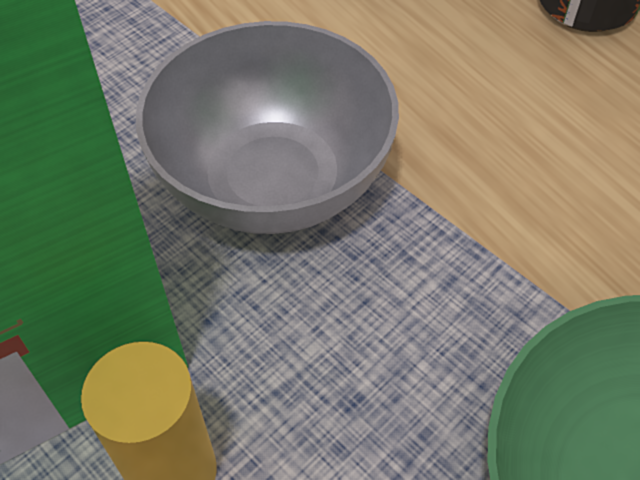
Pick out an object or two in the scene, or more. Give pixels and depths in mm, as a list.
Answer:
- bowl (267,125): 415 mm

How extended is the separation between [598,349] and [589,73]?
7.40 inches

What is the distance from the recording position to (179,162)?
15.15 inches

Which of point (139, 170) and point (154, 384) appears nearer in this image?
point (154, 384)

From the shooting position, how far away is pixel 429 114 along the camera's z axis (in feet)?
1.41

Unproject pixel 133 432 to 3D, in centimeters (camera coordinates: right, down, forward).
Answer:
(-5.7, 5.9, 24.4)

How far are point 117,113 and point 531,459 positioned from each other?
273mm

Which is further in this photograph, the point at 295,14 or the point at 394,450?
the point at 295,14

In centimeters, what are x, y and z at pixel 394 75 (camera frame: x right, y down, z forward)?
(4.2, -9.3, 44.6)

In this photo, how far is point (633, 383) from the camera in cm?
32.8

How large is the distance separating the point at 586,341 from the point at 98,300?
0.633 ft

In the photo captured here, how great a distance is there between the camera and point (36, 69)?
19.1 cm

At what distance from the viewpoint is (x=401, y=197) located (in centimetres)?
39.4

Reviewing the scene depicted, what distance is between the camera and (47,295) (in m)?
0.26

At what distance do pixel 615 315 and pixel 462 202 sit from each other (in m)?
0.10

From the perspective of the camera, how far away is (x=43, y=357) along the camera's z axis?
278mm

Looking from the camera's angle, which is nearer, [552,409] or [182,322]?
[552,409]

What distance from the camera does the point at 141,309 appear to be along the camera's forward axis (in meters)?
0.29
